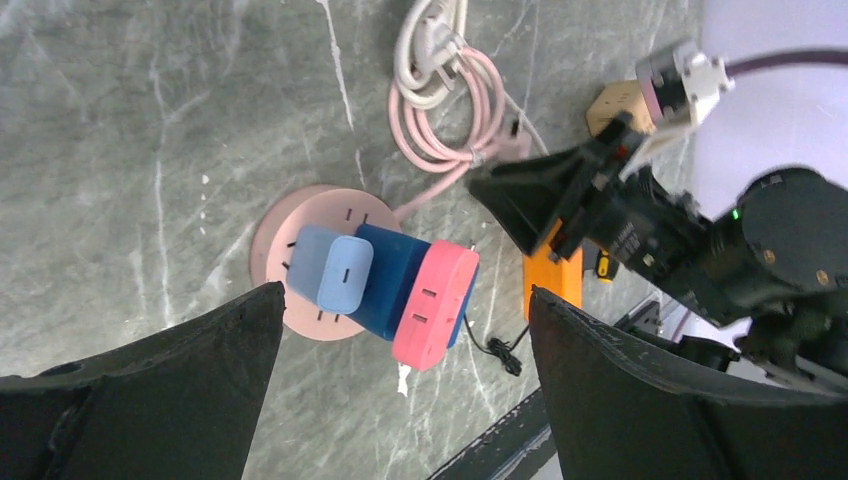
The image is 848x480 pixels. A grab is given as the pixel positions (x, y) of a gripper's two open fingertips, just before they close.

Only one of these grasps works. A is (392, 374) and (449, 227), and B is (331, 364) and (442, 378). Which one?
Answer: A

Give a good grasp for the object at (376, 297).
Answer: [[397, 368], [432, 223]]

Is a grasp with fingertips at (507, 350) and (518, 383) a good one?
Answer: No

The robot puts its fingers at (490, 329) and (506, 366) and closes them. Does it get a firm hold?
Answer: No

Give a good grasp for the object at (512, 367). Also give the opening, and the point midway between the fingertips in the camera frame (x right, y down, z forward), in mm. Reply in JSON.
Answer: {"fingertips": [[484, 373], [515, 328]], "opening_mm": 58, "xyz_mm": [79, 110, 443]}

